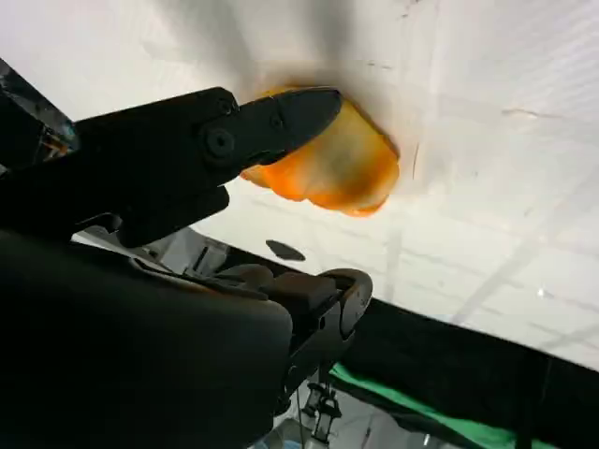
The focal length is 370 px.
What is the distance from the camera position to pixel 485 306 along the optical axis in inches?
14.41

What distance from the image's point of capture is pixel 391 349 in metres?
0.775

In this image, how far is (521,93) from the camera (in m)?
0.139

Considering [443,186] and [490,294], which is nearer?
[443,186]

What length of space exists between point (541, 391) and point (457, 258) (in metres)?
0.552

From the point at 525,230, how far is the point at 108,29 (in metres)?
0.279

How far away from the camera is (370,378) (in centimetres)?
76.2

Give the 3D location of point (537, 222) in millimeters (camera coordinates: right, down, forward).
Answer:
(139, -4, 213)

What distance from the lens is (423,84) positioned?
0.507 feet

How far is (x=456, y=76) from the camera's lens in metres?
0.144

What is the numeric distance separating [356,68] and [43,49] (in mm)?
245

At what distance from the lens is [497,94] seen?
0.144 meters

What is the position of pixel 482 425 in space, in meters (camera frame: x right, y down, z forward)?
(0.341, 0.368, 0.676)

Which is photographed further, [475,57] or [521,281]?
[521,281]

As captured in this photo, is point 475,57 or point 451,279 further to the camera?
point 451,279

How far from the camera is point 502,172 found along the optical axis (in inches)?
7.29

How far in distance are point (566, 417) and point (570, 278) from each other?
0.572 metres
